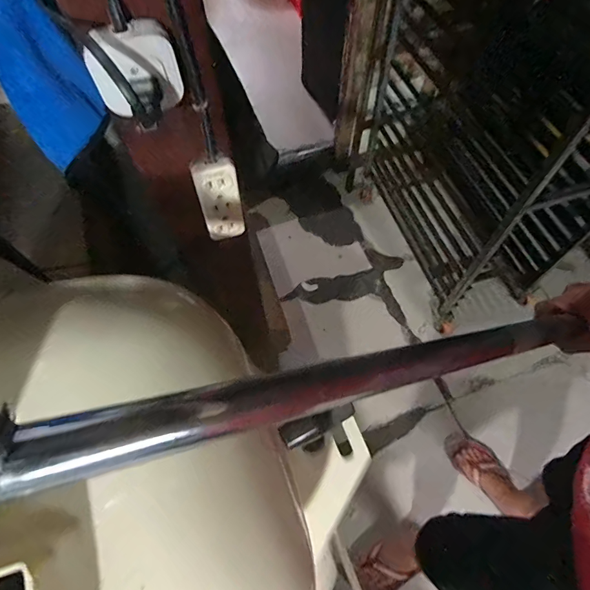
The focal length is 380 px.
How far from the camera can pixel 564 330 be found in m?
0.418

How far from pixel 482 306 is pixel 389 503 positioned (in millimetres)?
789

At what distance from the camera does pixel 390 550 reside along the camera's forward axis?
1116mm

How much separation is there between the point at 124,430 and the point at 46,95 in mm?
284

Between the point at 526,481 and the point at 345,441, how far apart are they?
95.0cm

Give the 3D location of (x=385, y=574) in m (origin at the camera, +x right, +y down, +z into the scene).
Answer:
(0.254, 0.781, 1.073)

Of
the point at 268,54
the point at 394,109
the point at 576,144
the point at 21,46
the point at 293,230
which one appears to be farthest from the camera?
the point at 268,54

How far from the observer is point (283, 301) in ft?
4.906

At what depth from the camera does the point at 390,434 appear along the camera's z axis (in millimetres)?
1308

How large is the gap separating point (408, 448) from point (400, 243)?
0.806 metres

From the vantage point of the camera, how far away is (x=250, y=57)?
1.944 metres

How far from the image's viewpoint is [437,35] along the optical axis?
3.518ft

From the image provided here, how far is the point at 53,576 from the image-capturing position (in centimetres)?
19.1

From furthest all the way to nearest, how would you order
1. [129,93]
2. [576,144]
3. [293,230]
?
[293,230] > [576,144] > [129,93]

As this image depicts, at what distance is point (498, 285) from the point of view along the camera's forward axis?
1479 mm

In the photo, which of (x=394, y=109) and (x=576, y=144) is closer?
(x=576, y=144)

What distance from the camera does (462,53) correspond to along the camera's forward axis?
1.064 metres

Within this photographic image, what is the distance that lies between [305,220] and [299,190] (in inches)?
5.36

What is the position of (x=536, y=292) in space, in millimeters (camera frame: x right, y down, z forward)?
(899, -11, 1431)

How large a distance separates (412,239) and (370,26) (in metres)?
0.723

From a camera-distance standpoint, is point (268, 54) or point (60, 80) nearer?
point (60, 80)

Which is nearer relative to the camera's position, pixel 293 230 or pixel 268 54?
pixel 293 230

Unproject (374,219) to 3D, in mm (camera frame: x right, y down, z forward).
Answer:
(346, -329, 1676)
